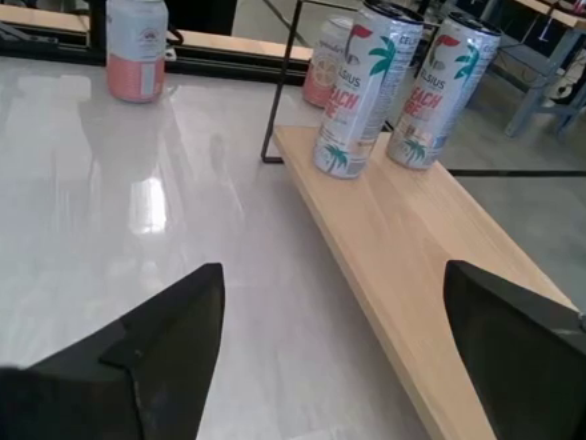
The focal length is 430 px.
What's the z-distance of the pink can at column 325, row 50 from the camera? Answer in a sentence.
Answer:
The picture puts the pink can at column 325, row 50 at a depth of 59.8 cm.
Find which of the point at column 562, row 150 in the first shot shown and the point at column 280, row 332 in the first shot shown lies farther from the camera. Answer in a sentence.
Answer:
Of the two, the point at column 562, row 150 in the first shot shown and the point at column 280, row 332 in the first shot shown, the farther is the point at column 562, row 150 in the first shot shown.
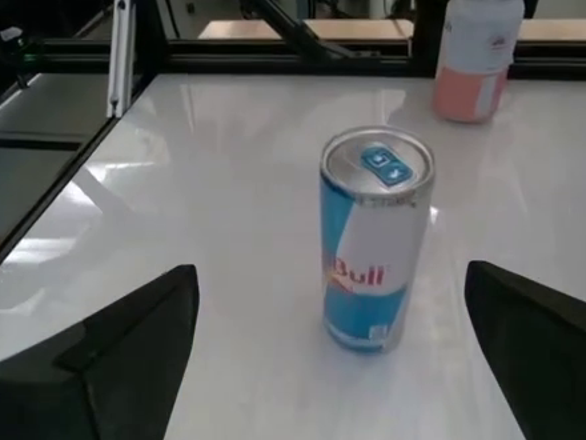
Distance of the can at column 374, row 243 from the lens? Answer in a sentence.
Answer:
The camera's distance to the can at column 374, row 243 comes out to 20.0 cm.
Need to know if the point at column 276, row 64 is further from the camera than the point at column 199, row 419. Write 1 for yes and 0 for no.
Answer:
1
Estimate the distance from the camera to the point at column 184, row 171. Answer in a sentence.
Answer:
As far as I can tell, the point at column 184, row 171 is 41.9 cm from the camera.
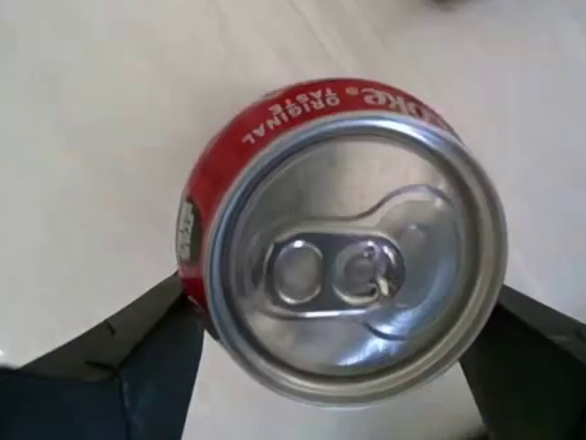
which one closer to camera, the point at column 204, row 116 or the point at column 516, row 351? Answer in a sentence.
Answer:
In this photo, of the point at column 204, row 116 and the point at column 516, row 351, the one closer to the camera is the point at column 516, row 351.
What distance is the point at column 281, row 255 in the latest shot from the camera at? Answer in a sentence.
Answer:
The camera is separated from the point at column 281, row 255 in the latest shot by 7.3 cm.
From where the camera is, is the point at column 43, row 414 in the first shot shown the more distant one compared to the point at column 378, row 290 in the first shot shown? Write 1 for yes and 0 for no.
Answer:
0
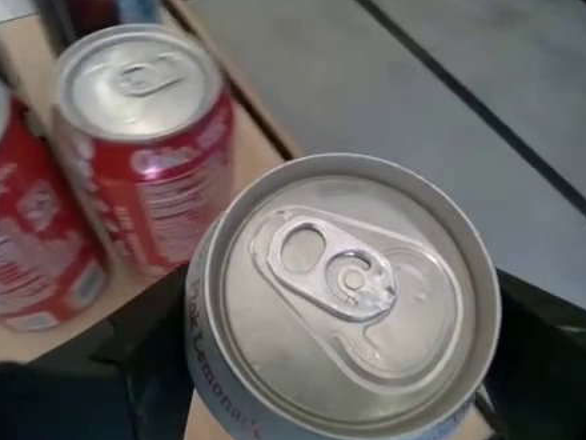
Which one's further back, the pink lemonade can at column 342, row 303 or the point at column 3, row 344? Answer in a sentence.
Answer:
In this photo, of the pink lemonade can at column 342, row 303 and the point at column 3, row 344, the more distant one is the point at column 3, row 344.
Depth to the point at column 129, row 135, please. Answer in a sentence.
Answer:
The point at column 129, row 135 sits 13.3 cm from the camera.
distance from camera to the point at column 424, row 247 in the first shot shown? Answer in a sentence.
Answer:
Relative to the camera, the point at column 424, row 247 in the first shot shown sits at a depth of 38.0 cm.
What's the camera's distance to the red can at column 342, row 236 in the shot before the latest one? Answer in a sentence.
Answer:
Measured from the camera, the red can at column 342, row 236 in the shot before the latest one is 7.3 cm away.
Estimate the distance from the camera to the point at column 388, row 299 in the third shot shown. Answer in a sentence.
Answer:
From the lens, the point at column 388, row 299 in the third shot shown is about 7.6 cm away.
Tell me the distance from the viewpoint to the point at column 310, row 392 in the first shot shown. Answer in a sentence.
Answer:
The point at column 310, row 392 in the first shot shown lies at roughly 29.9 cm from the camera.
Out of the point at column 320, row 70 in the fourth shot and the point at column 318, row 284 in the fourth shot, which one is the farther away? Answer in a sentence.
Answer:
Of the two, the point at column 320, row 70 in the fourth shot and the point at column 318, row 284 in the fourth shot, the farther is the point at column 320, row 70 in the fourth shot.
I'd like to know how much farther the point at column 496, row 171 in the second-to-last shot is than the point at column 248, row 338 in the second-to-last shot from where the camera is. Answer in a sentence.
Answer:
How much farther the point at column 496, row 171 in the second-to-last shot is than the point at column 248, row 338 in the second-to-last shot from the camera: 15.4 cm.
